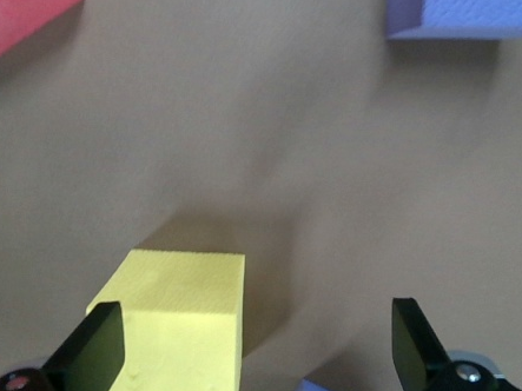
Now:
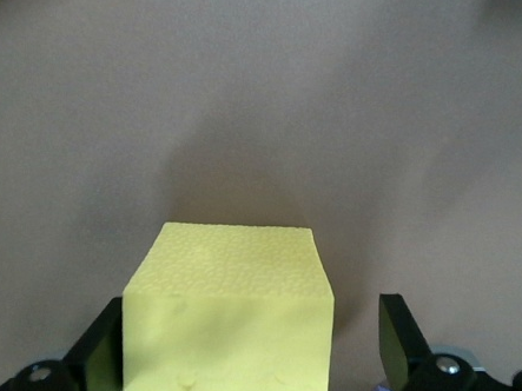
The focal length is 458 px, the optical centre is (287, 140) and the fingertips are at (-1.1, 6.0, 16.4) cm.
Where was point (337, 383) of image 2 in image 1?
[268, 376]
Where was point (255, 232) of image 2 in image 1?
[198, 258]
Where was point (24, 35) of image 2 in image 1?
[21, 109]
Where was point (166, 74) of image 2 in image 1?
[129, 137]
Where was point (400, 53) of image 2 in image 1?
[312, 118]
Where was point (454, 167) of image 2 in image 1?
[360, 201]
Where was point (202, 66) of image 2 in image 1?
[156, 131]
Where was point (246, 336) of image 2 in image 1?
[174, 341]
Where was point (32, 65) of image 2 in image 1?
[27, 131]
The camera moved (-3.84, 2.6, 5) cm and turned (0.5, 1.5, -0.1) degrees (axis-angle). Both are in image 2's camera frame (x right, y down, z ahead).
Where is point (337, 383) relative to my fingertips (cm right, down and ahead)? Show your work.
Match in image 1: (268, 376)
Lens distortion: small
Without the rotation = (268, 376) rotated by (-0.5, -1.5, 0.1) degrees = (255, 381)
Shift in x = 255 - 337 = -82 px
Pixels from centre = 255 - 287 = -32 px
Depth = (focal length * move right - pixels from centre * move ahead) / shift = (458 * (-3.84) - (-32) * 5) / (-82) = (-1758.72 - (-160)) / (-82) = -1598.72 / (-82) = 19.5 cm
Right of the camera = (x - centre x) * depth / focal length = (337 - 287) * 19.5 / 458 = 2.1 cm
Down from the camera = (y - centre y) * depth / focal length = (383 - 140) * 19.5 / 458 = 10.3 cm
From the fingertips = (right, down, depth) - fingertips = (2.1, 10.3, 19.5) - (-1.1, 6.0, 16.4) = (3.2, 4.3, 3.1) cm
Between the fingers? no
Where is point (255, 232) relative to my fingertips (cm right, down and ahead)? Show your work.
Match in image 1: (198, 258)
Lens distortion: small
Without the rotation = (198, 258) rotated by (-0.5, -1.5, 0.1) degrees = (185, 263)
Shift in x = 185 - 255 = -70 px
Pixels from centre = 185 - 287 = -102 px
Depth = (focal length * move right - pixels from centre * move ahead) / shift = (458 * (-3.84) - (-102) * 5) / (-70) = (-1758.72 - (-510)) / (-70) = -1248.72 / (-70) = 17.8 cm
Right of the camera = (x - centre x) * depth / focal length = (255 - 287) * 17.8 / 458 = -1.2 cm
Down from the camera = (y - centre y) * depth / focal length = (232 - 140) * 17.8 / 458 = 3.6 cm
From the fingertips = (right, down, depth) - fingertips = (-1.2, 3.6, 17.8) - (-1.1, 6.0, 16.4) = (-0.1, -2.4, 1.4) cm
Between the fingers? no
